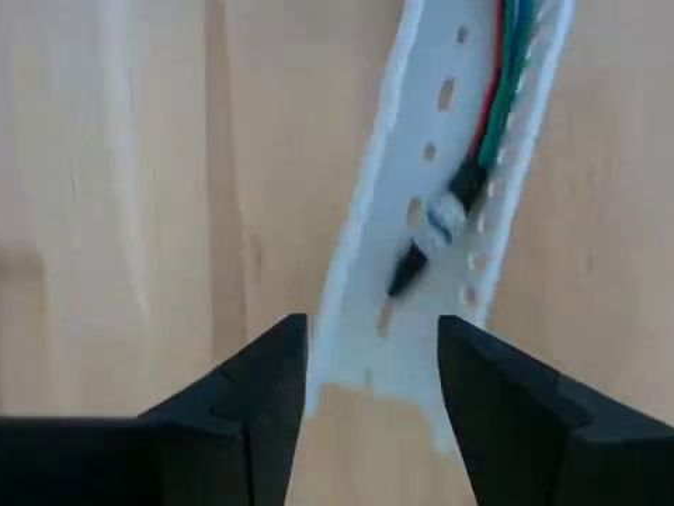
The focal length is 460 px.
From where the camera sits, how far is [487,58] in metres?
0.195

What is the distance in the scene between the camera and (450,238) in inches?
7.70

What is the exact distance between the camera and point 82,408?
0.196 meters

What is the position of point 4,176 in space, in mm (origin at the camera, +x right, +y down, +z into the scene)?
(-144, -33, 194)

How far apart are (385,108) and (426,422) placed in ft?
0.447

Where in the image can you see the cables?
(497, 85)

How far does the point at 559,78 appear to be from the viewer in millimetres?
195

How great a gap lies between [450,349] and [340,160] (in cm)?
11.8

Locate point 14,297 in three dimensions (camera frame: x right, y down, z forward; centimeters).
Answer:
(-14.1, 1.9, 19.5)

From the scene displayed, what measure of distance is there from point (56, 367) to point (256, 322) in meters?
0.090

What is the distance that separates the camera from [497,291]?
0.196 meters

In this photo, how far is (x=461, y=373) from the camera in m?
0.089

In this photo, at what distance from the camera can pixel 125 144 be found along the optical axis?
0.194 meters

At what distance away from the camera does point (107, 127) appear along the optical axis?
194mm

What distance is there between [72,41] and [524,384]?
219 millimetres
